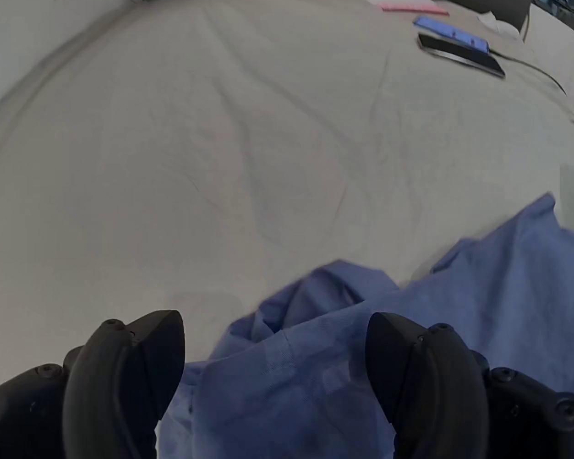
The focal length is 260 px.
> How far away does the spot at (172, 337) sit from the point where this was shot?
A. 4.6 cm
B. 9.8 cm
B
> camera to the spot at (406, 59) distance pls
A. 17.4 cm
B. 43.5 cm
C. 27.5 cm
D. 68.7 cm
C
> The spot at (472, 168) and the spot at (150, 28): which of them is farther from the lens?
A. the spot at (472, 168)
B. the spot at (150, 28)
B
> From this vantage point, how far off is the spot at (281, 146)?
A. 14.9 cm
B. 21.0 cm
B
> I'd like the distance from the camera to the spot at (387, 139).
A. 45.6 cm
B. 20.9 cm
B
